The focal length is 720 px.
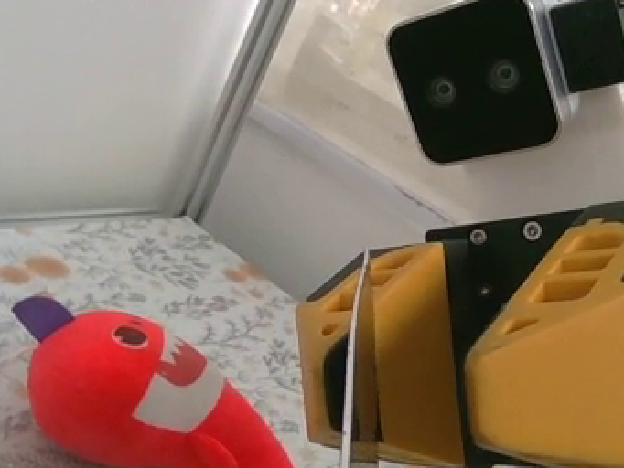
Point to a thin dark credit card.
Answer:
(352, 432)

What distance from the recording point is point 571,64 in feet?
0.610

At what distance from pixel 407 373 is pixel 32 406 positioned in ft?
1.196

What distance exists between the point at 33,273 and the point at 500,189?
55.5 cm

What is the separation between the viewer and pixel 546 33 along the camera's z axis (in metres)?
0.184

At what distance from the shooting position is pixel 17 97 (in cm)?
71.7

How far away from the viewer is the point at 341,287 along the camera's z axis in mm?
173

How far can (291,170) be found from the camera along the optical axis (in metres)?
0.960

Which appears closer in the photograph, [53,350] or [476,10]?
[476,10]

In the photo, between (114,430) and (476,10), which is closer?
(476,10)

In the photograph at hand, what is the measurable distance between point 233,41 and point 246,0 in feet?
0.169

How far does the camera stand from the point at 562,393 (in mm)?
118

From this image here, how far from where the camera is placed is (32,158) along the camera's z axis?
0.772 meters

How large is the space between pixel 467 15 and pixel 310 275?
770 mm

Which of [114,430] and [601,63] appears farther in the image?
[114,430]

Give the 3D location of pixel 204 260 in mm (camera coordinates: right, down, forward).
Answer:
(-125, 31, 840)

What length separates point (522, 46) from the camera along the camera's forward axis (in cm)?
18.6

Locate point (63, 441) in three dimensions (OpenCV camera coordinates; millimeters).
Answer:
(-155, 130, 448)

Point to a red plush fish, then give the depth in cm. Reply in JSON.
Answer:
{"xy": [129, 395], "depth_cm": 43.4}
